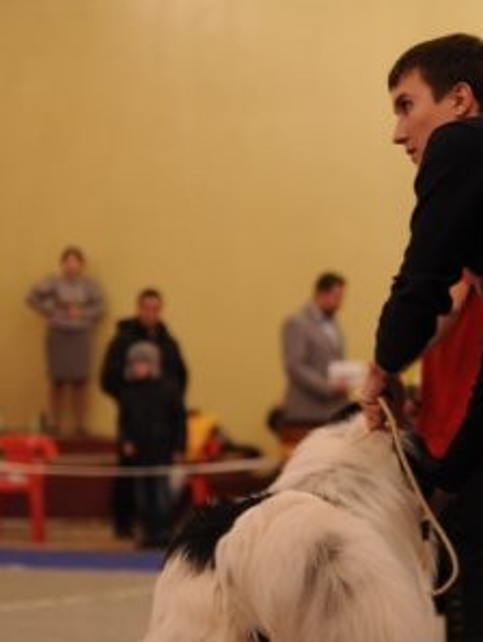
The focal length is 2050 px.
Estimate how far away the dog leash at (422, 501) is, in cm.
394.6
